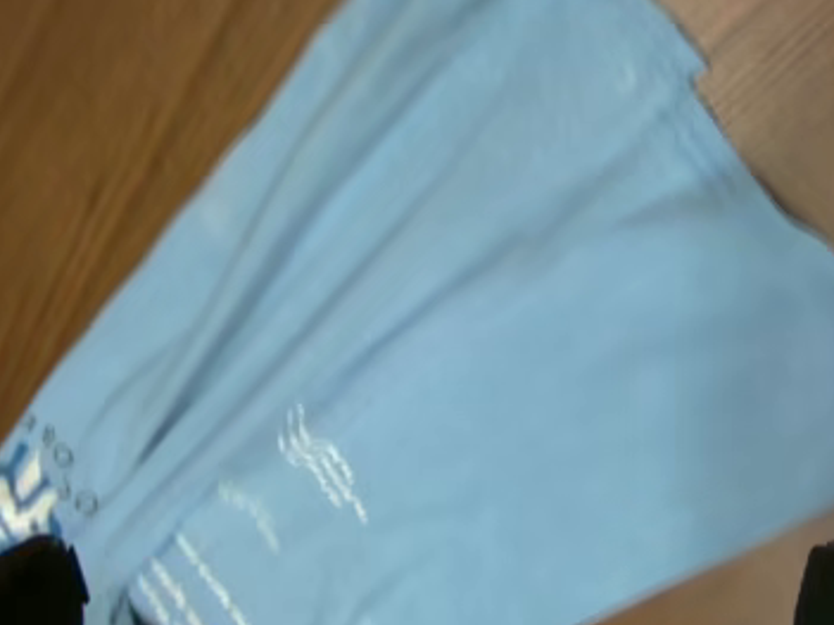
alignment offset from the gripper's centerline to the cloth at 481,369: right by 1.8 cm, down by 11.4 cm
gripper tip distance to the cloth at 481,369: 27.6 cm
